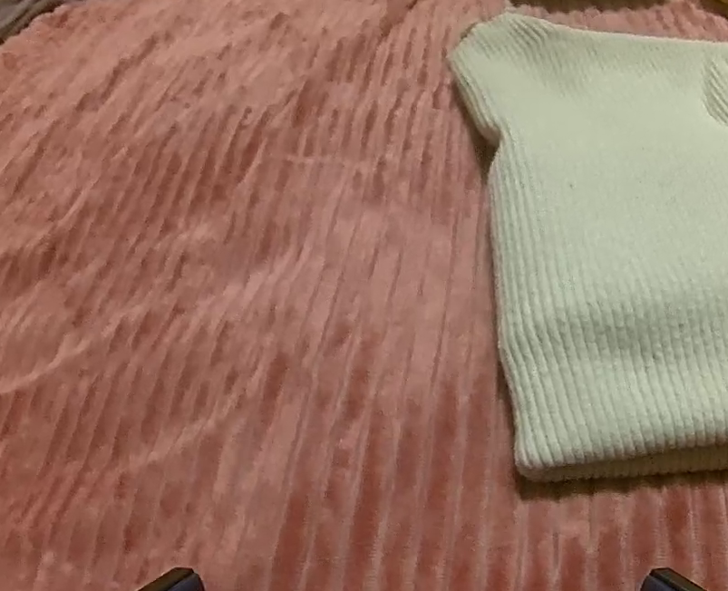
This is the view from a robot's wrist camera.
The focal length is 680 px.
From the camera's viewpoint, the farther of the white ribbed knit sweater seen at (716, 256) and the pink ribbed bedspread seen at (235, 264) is the pink ribbed bedspread.
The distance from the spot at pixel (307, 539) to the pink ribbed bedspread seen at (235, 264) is 170 mm.
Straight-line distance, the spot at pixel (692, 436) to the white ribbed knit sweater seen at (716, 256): 71 mm.
